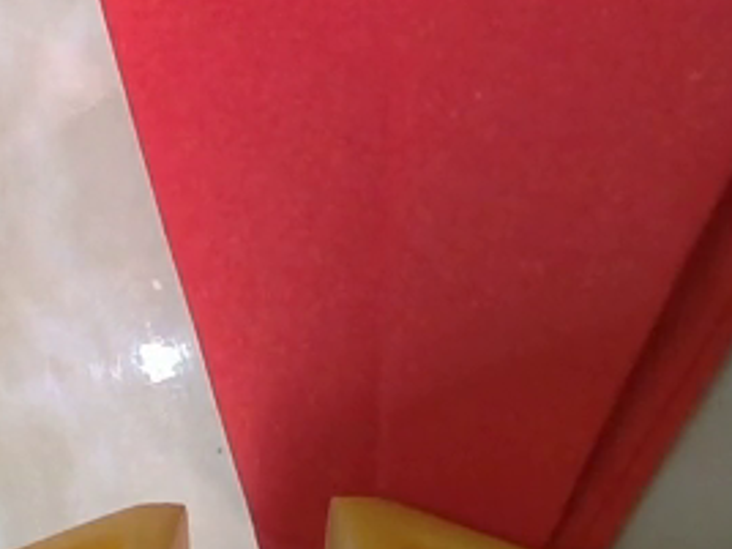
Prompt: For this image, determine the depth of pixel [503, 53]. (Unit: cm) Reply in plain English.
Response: The z-distance from the camera to pixel [503, 53] is 7.7cm.

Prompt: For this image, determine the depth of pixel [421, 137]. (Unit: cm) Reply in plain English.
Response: The z-distance from the camera to pixel [421, 137] is 8.3cm.

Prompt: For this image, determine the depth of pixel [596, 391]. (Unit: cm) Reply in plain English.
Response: The z-distance from the camera to pixel [596, 391] is 8.0cm.

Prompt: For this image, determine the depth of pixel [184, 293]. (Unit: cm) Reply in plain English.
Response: The z-distance from the camera to pixel [184, 293] is 10.2cm.

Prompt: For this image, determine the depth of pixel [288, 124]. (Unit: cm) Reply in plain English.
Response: The z-distance from the camera to pixel [288, 124] is 9.0cm.

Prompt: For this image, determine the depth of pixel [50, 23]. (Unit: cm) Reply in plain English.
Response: The z-distance from the camera to pixel [50, 23] is 10.6cm.

